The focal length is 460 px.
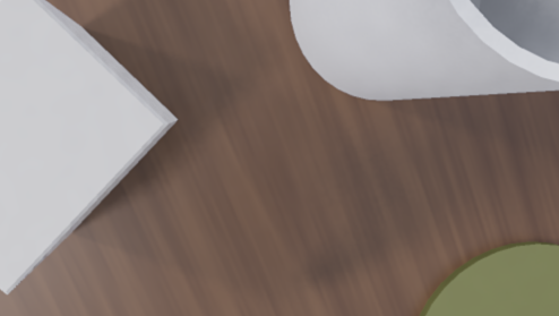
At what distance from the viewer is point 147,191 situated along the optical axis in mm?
185

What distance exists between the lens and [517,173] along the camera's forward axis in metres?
0.213

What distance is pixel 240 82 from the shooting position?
187 mm

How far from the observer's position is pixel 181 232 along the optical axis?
18.9cm

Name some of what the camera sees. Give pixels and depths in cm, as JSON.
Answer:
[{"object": "block", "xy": [15, 138], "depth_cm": 11.3}]

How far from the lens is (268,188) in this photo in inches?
7.63

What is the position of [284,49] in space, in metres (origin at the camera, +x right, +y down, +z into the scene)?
(0.001, -0.043, 0.189)

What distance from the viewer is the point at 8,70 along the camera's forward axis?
0.111m

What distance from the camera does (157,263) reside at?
18.8 centimetres

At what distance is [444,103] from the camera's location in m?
0.203
